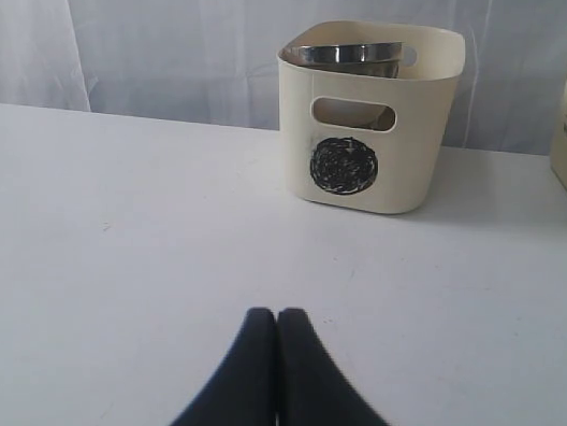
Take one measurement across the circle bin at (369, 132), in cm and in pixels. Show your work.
Actual size ≈ 15.7 cm
Opposite edges: (278, 109), (446, 123)
Apparent size = √((446 − 278)² + (123 − 109)²) = 169 px
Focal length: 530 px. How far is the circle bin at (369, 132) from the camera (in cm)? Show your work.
Distance from the camera = focal length × actual size ÷ apparent size = 530 × 15.7 ÷ 169 = 49.2 cm
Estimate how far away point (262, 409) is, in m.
0.08
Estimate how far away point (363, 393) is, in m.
0.33
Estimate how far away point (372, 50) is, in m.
0.51
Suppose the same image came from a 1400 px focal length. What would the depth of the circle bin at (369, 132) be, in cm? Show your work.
Distance from the camera = focal length × actual size ÷ apparent size = 1400 × 15.7 ÷ 169 = 130.1 cm
